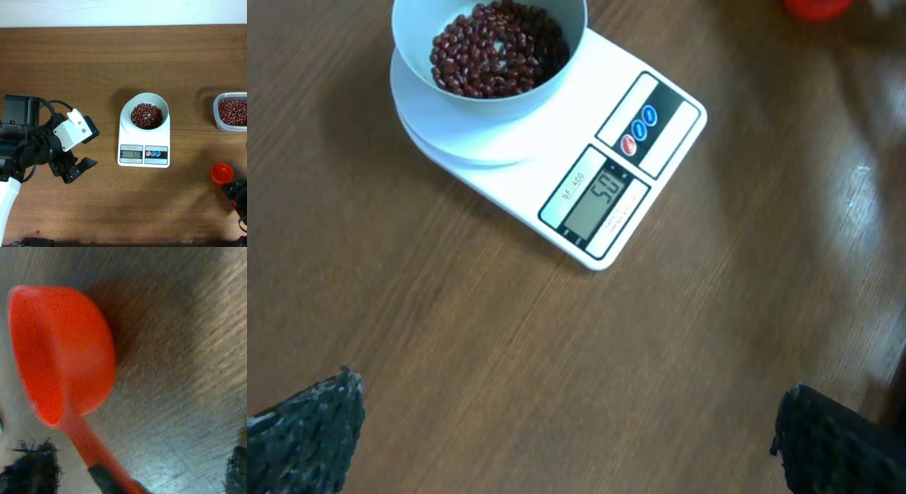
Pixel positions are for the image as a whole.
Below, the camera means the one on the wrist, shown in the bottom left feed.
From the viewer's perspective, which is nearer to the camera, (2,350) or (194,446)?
(194,446)

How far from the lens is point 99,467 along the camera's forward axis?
0.239 feet

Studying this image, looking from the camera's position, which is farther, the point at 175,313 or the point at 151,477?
the point at 151,477

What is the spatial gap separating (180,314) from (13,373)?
14.3cm

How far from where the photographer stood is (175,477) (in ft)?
0.410

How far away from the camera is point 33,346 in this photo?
0.119 m

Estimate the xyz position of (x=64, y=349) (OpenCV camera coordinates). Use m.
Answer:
(-0.019, -0.007, 0.088)

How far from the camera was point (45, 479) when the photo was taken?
3.45 inches

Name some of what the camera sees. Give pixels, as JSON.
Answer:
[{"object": "orange scoop", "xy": [60, 359]}]

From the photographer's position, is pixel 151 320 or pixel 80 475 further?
pixel 80 475

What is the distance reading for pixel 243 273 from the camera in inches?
2.95

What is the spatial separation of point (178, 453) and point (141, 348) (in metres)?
0.051

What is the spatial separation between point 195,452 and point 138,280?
7.6 cm

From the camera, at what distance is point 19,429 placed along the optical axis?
221 millimetres

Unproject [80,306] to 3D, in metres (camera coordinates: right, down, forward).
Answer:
(-0.016, -0.025, 0.101)

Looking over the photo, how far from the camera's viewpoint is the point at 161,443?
4.83 inches

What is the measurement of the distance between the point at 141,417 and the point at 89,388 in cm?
3.9

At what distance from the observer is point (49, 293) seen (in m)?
0.097
